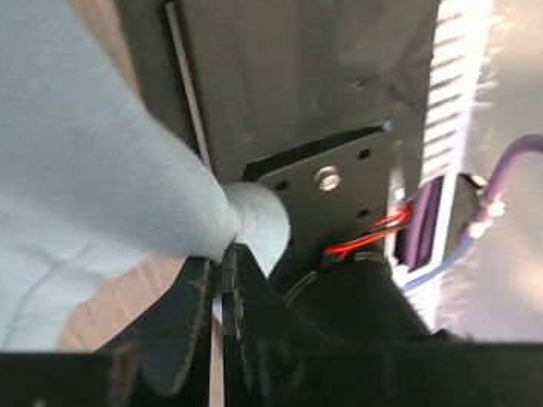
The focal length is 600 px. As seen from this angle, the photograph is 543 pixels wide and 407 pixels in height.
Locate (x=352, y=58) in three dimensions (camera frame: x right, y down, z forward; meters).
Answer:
(0.032, -0.057, 0.238)

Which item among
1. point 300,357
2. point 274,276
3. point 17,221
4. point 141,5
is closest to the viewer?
point 300,357

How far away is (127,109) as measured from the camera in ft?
0.625

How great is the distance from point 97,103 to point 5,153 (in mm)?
35

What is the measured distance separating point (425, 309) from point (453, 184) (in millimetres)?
120

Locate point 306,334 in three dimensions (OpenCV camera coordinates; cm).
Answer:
(0.5, 1.9, 9.0)

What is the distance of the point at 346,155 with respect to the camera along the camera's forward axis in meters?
0.276

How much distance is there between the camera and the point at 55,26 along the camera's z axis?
175 mm

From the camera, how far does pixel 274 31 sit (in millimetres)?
214

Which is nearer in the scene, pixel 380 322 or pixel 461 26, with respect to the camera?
pixel 461 26

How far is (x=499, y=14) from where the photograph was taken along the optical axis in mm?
255

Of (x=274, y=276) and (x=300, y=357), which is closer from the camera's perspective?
(x=300, y=357)

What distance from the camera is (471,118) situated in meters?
0.296

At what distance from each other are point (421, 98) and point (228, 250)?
6.37 inches

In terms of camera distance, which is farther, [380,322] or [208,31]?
[380,322]

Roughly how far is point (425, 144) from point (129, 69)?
0.508 feet

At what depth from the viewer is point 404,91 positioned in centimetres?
26.2

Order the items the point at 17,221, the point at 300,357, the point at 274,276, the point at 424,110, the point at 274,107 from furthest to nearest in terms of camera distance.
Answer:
1. the point at 274,276
2. the point at 424,110
3. the point at 274,107
4. the point at 17,221
5. the point at 300,357

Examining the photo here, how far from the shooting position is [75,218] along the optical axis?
213 mm

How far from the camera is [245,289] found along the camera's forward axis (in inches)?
4.32

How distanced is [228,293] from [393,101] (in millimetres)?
176

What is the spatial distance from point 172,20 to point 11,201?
0.278ft

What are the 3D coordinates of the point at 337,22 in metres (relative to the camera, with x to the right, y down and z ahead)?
(0.024, -0.067, 0.222)
